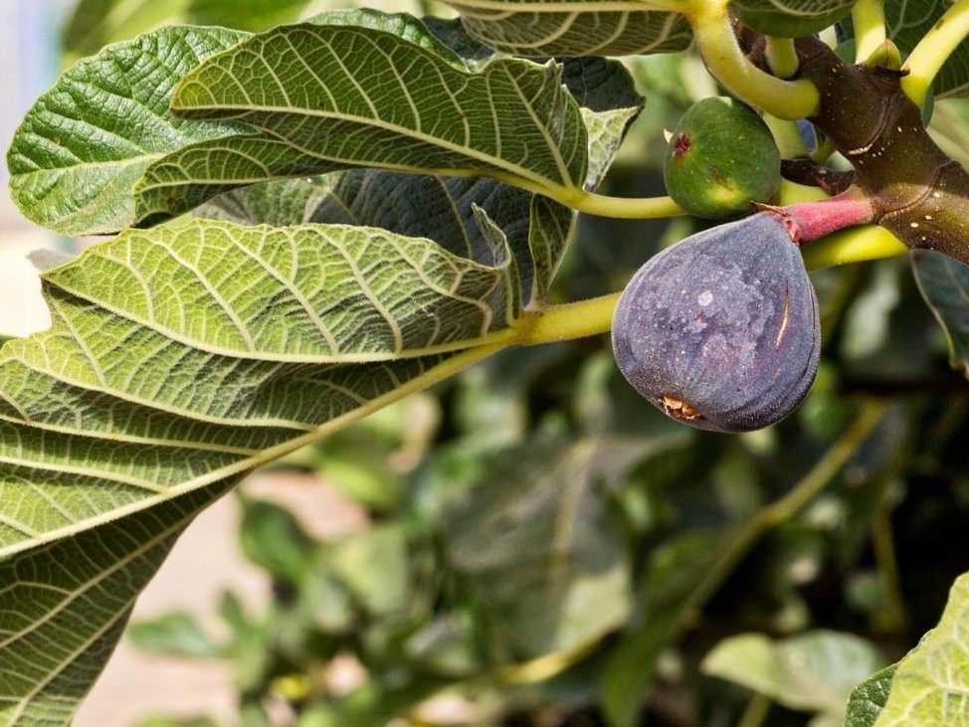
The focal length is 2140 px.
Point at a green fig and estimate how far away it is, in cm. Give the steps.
Pixel: (721, 159)
Opposite edges: (717, 218), (725, 98)
Apparent size = sqrt((725 - 717)^2 + (218 - 98)^2) = 120 px
Real size: about 2.6 cm
Depth = focal length * real size / apparent size = 2140 * 2.6 / 120 = 46.4 cm
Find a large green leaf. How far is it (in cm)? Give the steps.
Pixel: (368, 114)
Opposite edges: (178, 114), (578, 110)
Apparent size = sqrt((578 - 178)^2 + (114 - 110)^2) = 400 px
Real size: about 8.9 cm
Depth = focal length * real size / apparent size = 2140 * 8.9 / 400 = 47.6 cm
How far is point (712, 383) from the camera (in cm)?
44.8
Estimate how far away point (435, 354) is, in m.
0.519
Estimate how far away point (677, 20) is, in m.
0.461
